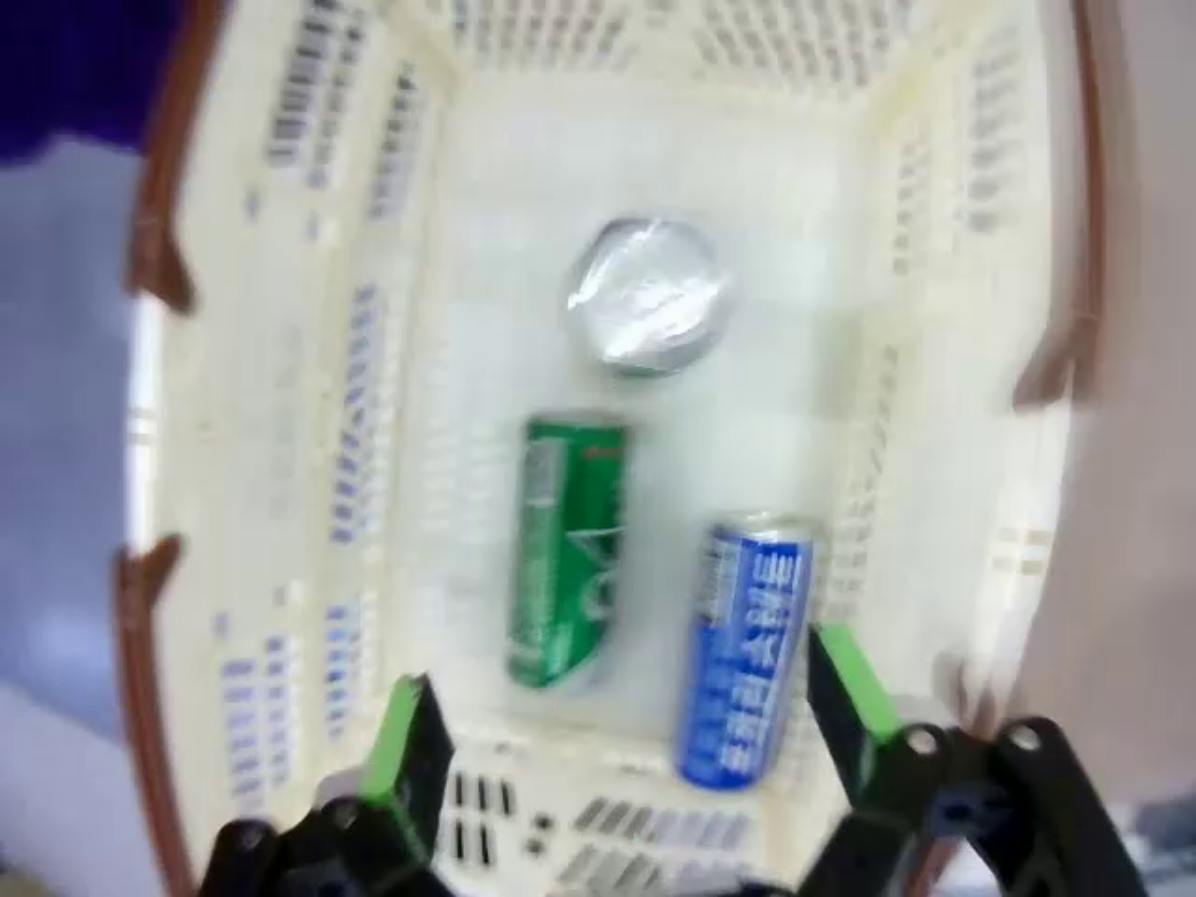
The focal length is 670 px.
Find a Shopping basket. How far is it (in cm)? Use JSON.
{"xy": [283, 469], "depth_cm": 24.3}
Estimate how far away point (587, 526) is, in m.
0.301
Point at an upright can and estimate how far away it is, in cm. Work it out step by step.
Pixel: (649, 298)
Edge pixels: (567, 297), (729, 297)
Size in pixels = 729 − 567 = 162 px
Physical size ≈ 5.1 cm
Distance from the camera = focal length × physical size ÷ size in pixels = 670 × 5.1 ÷ 162 = 21.1 cm
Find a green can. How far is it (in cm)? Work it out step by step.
Pixel: (565, 550)
Edge pixels: (516, 547), (617, 554)
Size in pixels = √((617 − 516)² + (554 − 547)²) = 101 px
Physical size ≈ 4.7 cm
Distance from the camera = focal length × physical size ÷ size in pixels = 670 × 4.7 ÷ 101 = 31.2 cm
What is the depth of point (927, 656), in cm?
18.6
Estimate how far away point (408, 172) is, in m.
0.301
